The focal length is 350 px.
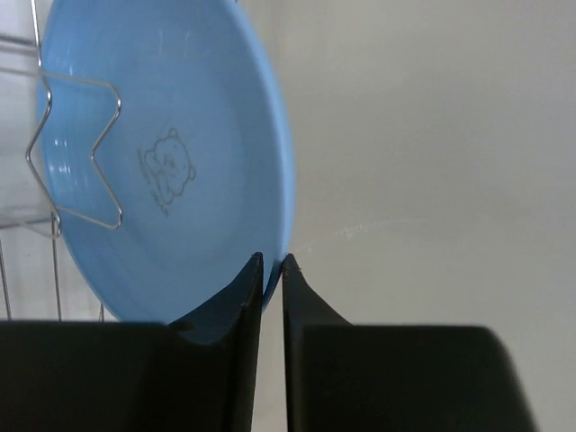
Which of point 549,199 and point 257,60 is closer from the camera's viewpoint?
point 257,60

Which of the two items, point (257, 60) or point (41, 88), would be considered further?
point (41, 88)

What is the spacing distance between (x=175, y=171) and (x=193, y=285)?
63 millimetres

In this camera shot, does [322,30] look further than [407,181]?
Yes

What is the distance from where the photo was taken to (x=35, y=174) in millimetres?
236

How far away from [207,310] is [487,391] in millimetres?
67

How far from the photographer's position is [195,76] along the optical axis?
16.4 cm

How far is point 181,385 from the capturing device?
0.150 feet

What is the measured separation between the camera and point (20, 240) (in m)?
0.249

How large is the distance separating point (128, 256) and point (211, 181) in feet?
0.271

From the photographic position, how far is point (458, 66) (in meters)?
0.230

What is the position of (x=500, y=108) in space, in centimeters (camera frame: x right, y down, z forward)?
(13.3, -7.1, 21.8)

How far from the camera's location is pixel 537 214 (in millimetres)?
214

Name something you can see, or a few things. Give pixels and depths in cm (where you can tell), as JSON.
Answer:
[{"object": "rack wire", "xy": [91, 152]}, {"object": "light blue plate", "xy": [161, 162], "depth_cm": 19.6}]

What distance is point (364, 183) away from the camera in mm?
288

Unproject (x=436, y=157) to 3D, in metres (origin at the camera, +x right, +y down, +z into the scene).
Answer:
(0.105, -0.045, 0.248)

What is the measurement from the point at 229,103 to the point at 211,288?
0.294 feet

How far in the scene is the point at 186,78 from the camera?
6.60 inches
